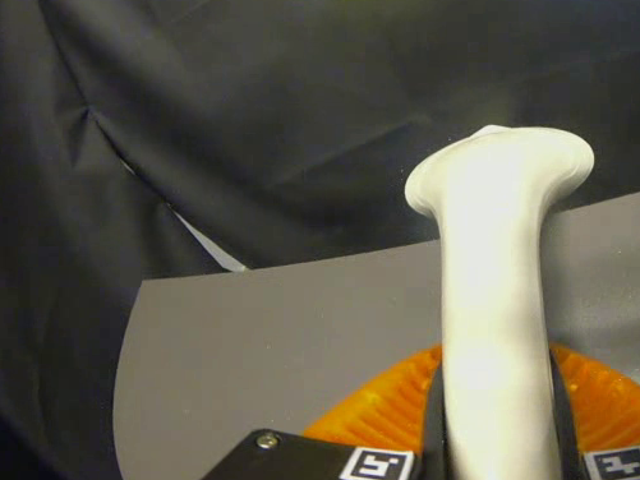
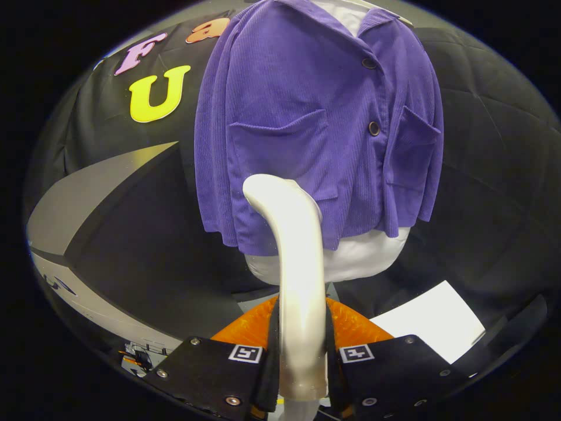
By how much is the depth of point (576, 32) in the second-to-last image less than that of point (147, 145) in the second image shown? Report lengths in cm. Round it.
21 cm.
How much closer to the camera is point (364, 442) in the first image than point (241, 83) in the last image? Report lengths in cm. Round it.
9 cm.
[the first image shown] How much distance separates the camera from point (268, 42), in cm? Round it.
Around 59 cm.
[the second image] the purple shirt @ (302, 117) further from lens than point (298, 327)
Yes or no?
Yes.
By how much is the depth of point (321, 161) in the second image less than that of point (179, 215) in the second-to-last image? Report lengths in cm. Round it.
60 cm.
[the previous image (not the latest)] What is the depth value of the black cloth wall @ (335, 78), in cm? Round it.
Around 62 cm.
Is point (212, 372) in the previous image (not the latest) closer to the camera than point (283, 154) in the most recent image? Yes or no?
No.
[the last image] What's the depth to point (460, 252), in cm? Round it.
Around 45 cm.
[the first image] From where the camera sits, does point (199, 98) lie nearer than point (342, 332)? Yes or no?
No.
